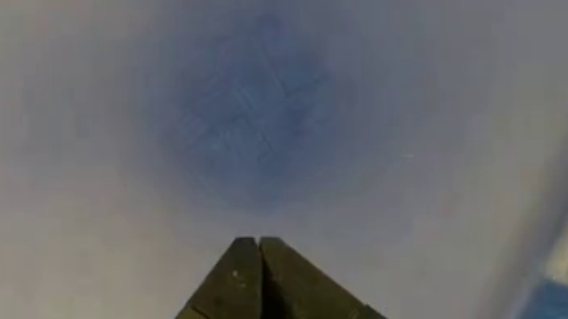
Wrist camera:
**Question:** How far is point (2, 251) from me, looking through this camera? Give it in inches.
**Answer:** Approximately 4.8 inches.

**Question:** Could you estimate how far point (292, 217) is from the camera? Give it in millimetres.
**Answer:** I'd estimate 125 millimetres.

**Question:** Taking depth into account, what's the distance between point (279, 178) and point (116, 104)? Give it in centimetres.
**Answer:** Somewhere around 4.0 centimetres.

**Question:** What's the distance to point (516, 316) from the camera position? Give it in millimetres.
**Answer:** That's 138 millimetres.

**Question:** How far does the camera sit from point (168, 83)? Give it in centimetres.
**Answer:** I'd say 11.2 centimetres.

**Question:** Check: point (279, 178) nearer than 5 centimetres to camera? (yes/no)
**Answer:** no

